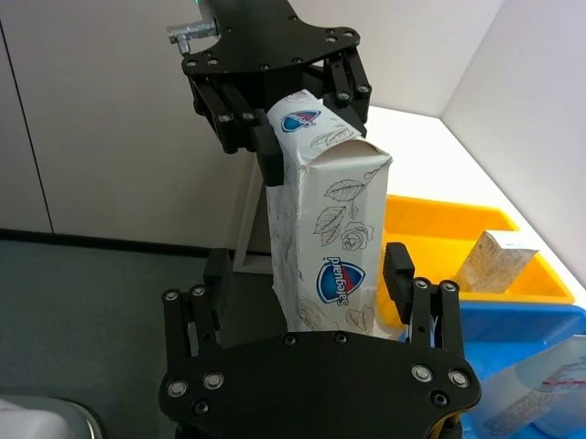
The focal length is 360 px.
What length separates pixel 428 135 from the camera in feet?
2.973

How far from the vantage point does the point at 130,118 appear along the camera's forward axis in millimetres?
881

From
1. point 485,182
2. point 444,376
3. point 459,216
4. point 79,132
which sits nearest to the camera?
point 444,376

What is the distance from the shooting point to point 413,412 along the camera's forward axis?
3.99 inches

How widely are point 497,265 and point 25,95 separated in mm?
1016

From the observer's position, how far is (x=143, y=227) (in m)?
1.131

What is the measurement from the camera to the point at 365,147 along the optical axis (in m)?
0.131

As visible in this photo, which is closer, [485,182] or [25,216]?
[485,182]

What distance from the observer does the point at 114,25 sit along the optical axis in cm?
74.3

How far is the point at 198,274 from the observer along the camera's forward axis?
3.810 feet

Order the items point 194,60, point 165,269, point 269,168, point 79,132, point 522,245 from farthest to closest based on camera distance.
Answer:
point 165,269, point 79,132, point 522,245, point 194,60, point 269,168

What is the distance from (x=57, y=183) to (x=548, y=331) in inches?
45.36

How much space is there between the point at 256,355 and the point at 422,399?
0.173 feet

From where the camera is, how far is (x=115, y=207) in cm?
106.6

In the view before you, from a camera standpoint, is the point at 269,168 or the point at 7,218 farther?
the point at 7,218

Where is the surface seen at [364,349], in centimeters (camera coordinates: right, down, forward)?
(2.3, 4.4, 11.9)

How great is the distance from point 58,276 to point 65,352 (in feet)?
0.877

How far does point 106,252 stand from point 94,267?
0.215 feet

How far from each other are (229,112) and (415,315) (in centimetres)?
11.9

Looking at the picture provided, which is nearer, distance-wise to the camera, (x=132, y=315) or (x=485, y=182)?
(x=485, y=182)

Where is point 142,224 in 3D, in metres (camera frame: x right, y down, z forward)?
(-0.477, 0.021, 1.125)

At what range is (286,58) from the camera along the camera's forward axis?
0.177 m

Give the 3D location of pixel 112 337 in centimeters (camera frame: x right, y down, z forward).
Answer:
(-49.0, 32.3, 96.0)
